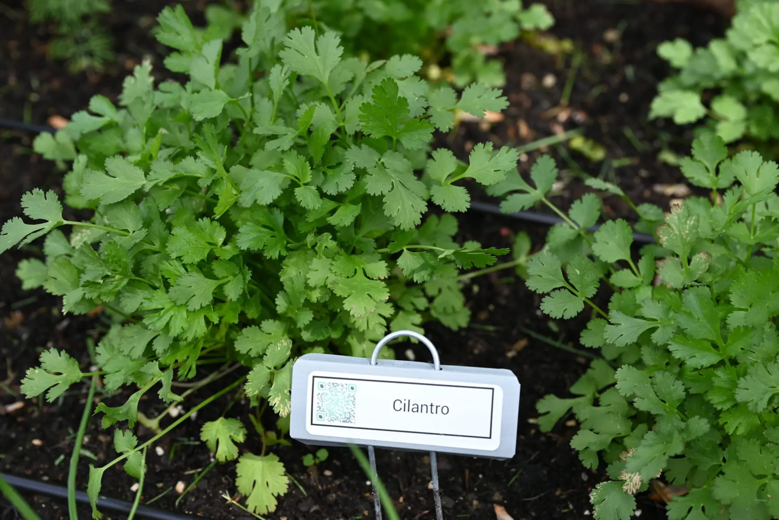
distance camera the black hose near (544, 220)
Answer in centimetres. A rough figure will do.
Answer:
48
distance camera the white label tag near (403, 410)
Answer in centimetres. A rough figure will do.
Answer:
35
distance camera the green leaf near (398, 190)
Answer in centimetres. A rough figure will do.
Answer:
37
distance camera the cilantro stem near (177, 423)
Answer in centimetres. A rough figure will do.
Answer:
38
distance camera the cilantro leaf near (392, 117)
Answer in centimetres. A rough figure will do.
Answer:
36
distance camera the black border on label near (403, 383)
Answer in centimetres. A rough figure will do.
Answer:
35
